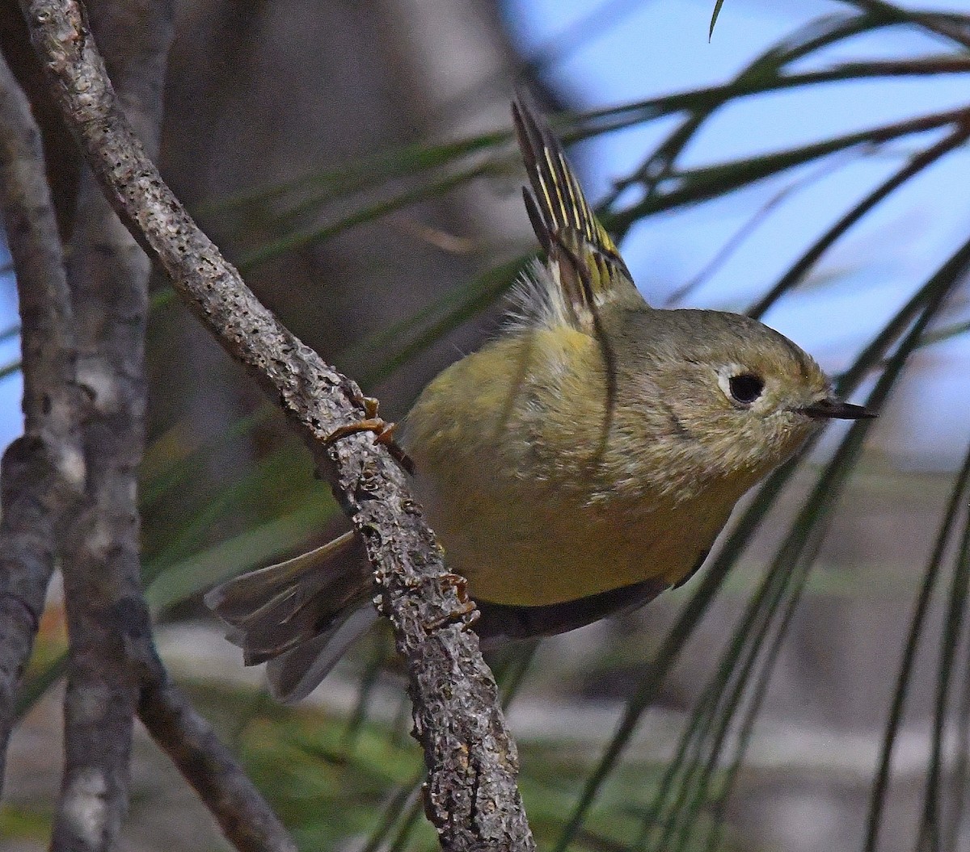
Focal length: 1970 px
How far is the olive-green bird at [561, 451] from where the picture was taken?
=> ~229 mm
